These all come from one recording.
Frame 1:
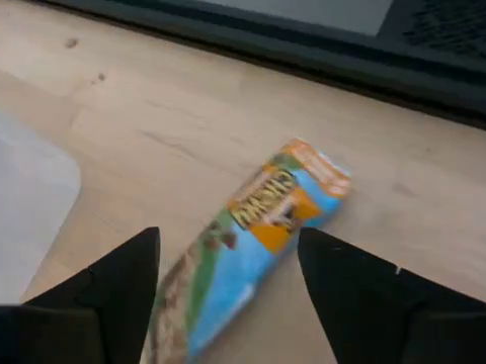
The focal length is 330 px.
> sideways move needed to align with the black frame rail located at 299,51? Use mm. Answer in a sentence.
That's 40 millimetres to the right.
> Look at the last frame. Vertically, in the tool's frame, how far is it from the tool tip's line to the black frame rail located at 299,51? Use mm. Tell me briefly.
A correction of 61 millimetres up.
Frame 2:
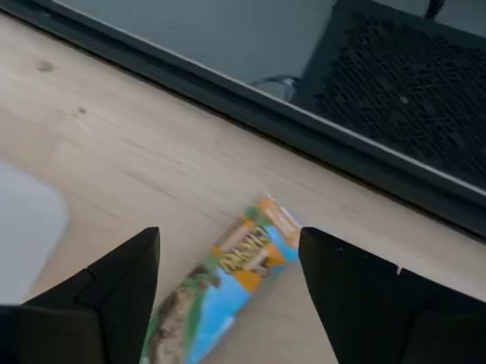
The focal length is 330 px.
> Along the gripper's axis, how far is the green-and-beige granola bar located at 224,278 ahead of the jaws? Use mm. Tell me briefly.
Around 57 millimetres to go.
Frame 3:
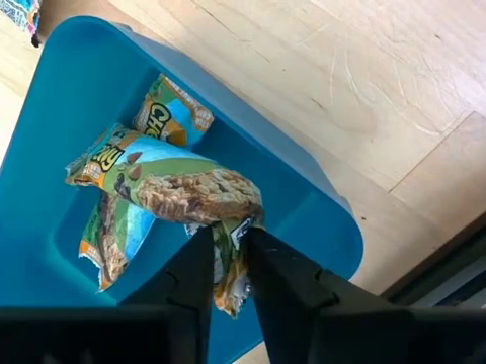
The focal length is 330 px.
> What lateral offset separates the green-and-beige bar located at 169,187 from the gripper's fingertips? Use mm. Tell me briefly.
Best guess: 21 millimetres to the left.
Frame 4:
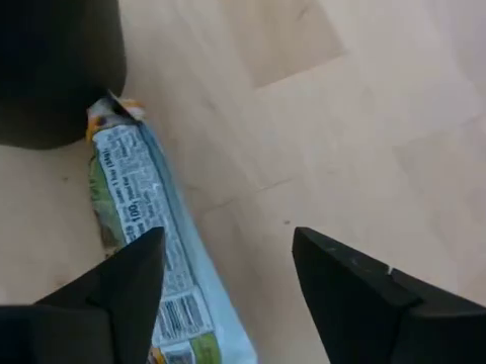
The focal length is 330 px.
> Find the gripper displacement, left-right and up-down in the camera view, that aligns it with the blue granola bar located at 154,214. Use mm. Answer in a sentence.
Jog 27 millimetres to the left and 1 millimetre up.
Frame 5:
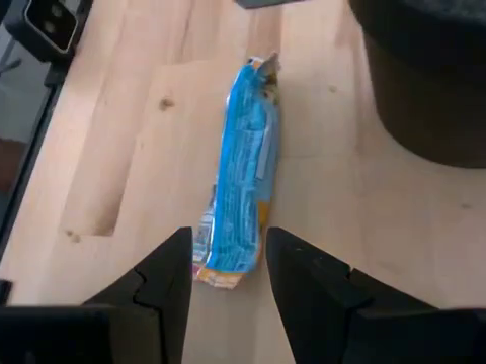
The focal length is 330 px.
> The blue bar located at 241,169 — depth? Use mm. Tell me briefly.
Approximately 162 millimetres.
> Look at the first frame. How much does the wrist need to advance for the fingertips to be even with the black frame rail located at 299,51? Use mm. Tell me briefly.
Looks like 82 millimetres.
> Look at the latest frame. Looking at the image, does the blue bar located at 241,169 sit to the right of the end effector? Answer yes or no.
yes
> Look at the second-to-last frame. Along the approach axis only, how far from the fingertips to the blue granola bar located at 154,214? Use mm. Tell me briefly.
The blue granola bar located at 154,214: 15 millimetres.
